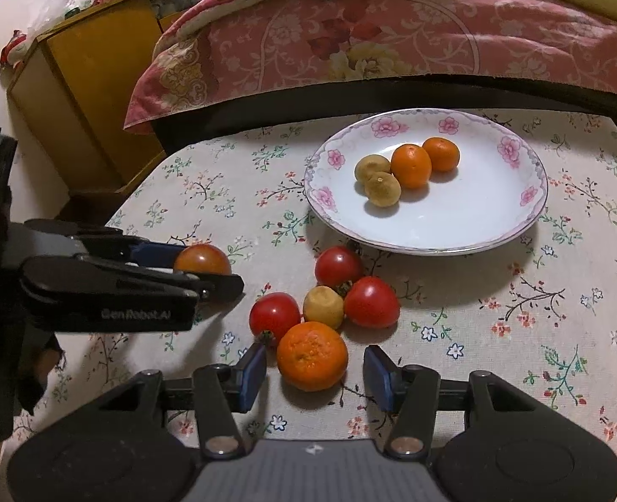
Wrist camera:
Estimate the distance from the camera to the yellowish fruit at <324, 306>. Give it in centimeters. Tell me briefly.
About 17.0 cm from the camera.
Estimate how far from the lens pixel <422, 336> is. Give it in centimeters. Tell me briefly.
Around 16.3 cm.
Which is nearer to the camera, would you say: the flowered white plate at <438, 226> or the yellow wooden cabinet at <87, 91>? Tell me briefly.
The nearer one is the flowered white plate.
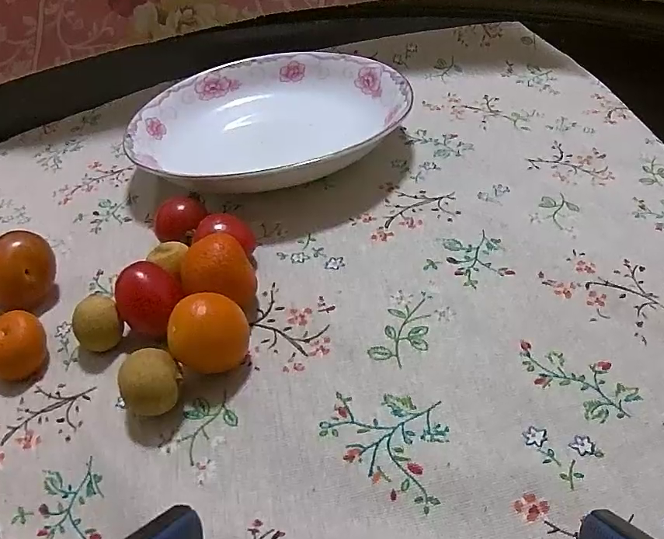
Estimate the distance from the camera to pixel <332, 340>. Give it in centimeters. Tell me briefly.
About 24.2 cm from the camera.
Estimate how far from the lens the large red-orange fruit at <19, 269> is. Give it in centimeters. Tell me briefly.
Around 26.2 cm.
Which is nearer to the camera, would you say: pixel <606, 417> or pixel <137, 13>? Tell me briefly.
The nearer one is pixel <606, 417>.
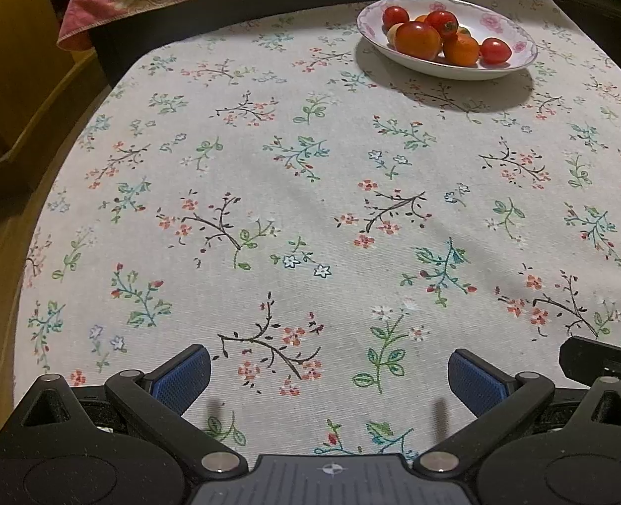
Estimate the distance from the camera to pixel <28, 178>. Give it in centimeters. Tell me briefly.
About 62.8 cm from the camera.
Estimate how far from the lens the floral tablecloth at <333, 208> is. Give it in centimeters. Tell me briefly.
Around 22.6 cm.
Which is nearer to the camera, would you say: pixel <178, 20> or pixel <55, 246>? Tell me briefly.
The nearer one is pixel <55, 246>.
